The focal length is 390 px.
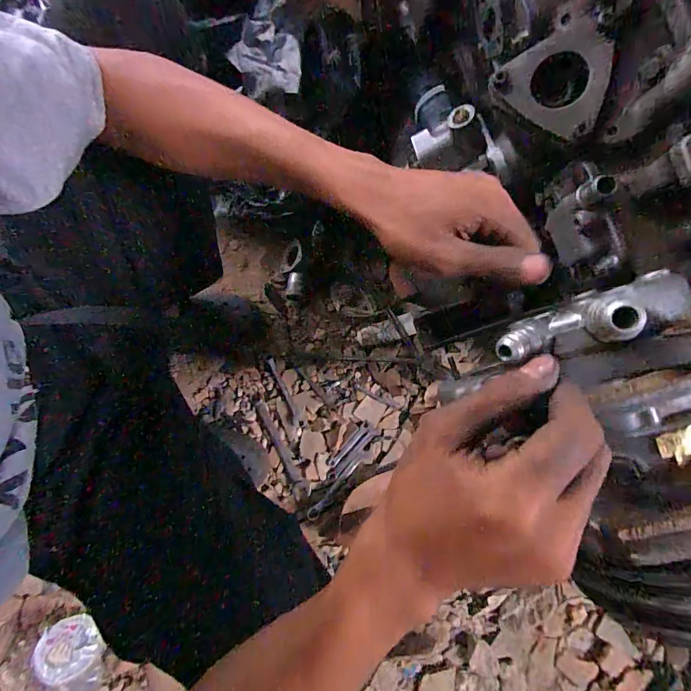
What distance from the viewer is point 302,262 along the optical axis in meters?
0.74

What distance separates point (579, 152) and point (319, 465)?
0.57 meters

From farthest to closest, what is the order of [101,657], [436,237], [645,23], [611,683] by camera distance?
[611,683], [101,657], [645,23], [436,237]

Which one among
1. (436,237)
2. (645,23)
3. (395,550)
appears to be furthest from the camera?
(645,23)

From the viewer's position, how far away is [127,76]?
277 mm

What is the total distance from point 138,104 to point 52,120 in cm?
5.6

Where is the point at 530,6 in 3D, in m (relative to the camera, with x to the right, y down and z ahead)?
(0.171, -0.312, 0.360)

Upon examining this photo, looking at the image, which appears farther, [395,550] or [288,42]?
[288,42]

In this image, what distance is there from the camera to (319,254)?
2.404 feet

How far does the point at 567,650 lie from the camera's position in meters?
0.63

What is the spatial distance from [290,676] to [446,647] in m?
0.44

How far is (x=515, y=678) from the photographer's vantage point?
617 millimetres

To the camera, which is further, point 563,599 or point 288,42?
point 563,599

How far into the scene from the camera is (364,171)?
258 mm

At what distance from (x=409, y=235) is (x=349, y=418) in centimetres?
50.2

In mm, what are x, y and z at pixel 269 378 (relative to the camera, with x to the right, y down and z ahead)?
(-141, 62, 725)

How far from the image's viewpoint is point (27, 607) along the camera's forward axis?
611 mm

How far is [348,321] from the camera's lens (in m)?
0.75

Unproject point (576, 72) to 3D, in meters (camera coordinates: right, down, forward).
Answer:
(0.197, -0.232, 0.333)

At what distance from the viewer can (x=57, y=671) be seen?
534 mm

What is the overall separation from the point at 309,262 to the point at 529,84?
1.503ft

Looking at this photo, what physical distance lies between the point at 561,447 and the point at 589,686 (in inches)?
29.37

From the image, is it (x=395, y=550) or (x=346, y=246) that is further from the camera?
(x=346, y=246)
